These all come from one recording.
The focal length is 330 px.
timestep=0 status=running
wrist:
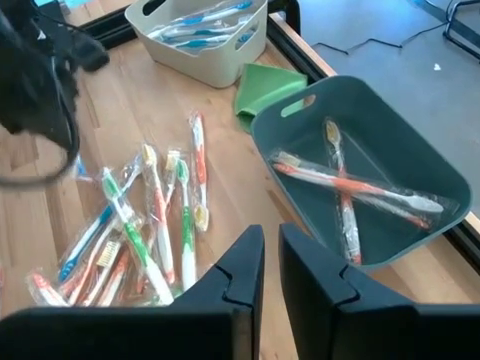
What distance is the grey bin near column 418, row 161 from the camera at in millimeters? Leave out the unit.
328
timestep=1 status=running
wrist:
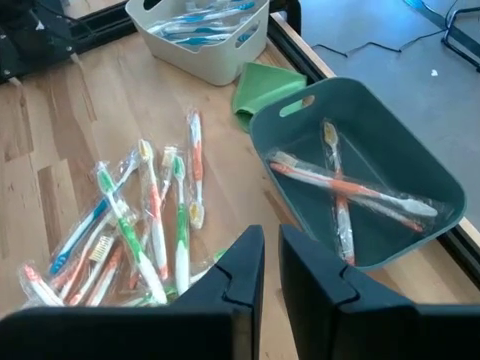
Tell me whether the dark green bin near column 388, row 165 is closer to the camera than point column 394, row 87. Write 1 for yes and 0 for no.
1
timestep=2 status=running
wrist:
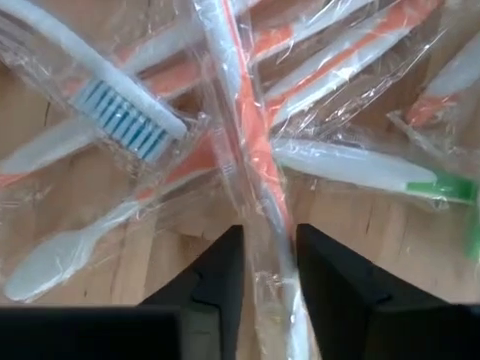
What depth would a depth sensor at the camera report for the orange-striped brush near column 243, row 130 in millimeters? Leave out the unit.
95
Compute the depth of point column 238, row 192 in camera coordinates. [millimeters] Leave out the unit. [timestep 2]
104
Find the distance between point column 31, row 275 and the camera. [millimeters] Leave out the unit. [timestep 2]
108
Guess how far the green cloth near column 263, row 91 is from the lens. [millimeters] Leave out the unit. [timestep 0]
463
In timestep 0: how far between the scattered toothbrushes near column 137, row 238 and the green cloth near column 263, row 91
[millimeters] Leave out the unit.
262
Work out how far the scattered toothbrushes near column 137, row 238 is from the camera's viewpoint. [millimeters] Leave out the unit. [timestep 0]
370
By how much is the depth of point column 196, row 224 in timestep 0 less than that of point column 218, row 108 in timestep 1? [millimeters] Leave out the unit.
89
